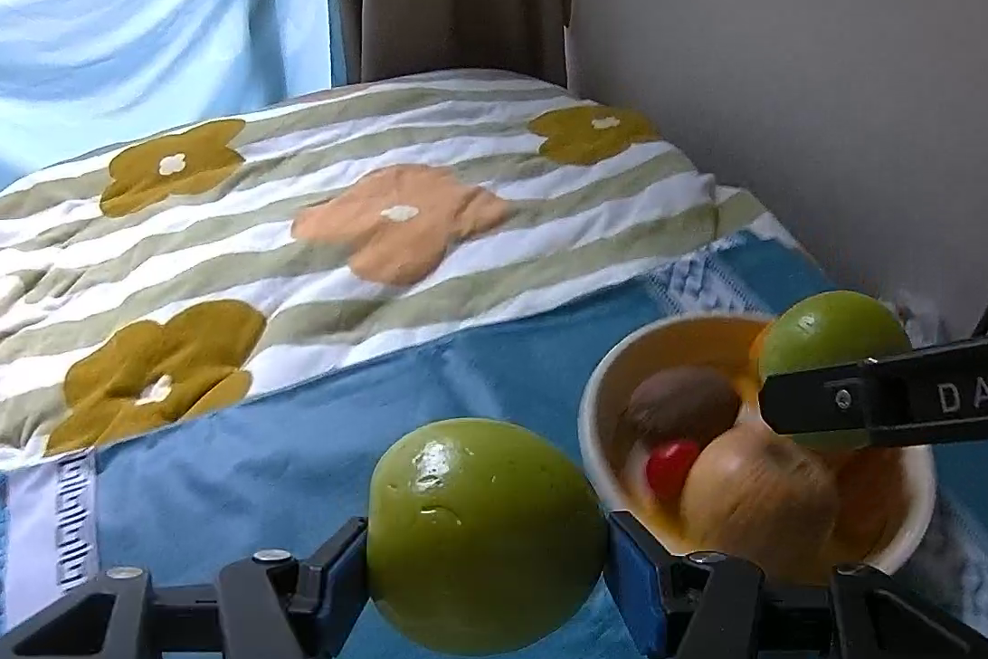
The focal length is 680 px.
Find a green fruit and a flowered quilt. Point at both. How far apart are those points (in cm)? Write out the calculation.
Green fruit: pixel (485, 527), depth ≈ 12.5 cm
Flowered quilt: pixel (168, 278), depth ≈ 81.9 cm
Offset across the image ≈ 45.7 cm
Depth offset = 81.9 - 12.5 = 69.4 cm
Straight-line distance = √(offset across the image² + depth offset²) = √(45.7² + 69.4²) = 83.1 cm
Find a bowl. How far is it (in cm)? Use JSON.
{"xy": [707, 339], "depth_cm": 40.8}
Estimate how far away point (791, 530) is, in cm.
26.1
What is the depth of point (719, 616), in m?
0.086
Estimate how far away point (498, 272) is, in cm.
83.6
